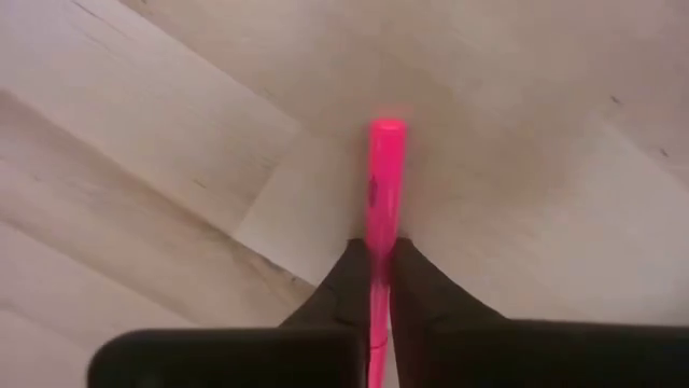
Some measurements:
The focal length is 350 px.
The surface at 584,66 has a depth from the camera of 8.4 centimeters.
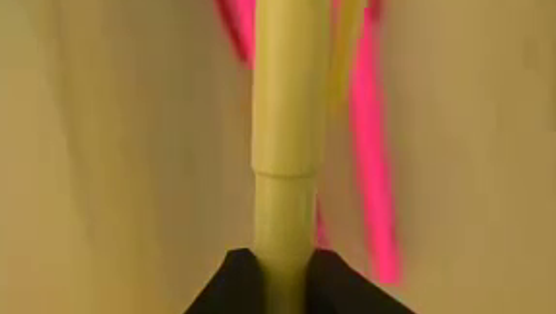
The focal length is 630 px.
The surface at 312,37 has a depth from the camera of 9.4 centimeters.
